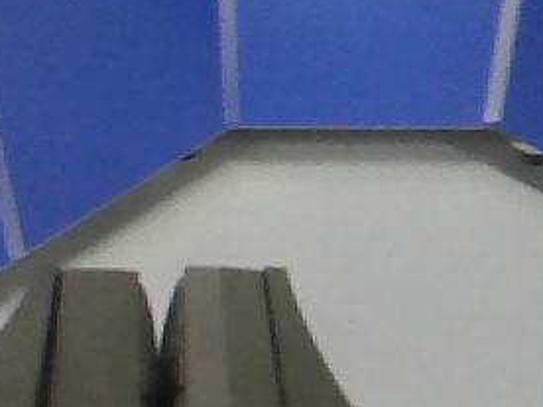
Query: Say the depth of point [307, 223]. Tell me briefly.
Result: Around 1.40 m.
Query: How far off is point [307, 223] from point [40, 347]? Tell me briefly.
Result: Just about 1.30 m.
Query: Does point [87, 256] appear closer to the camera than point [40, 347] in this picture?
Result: No.
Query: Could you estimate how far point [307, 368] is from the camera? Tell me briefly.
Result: That's 0.10 m.
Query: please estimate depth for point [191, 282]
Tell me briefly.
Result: Roughly 0.11 m from the viewpoint.
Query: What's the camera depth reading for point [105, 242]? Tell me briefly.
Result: Approximately 1.37 m.
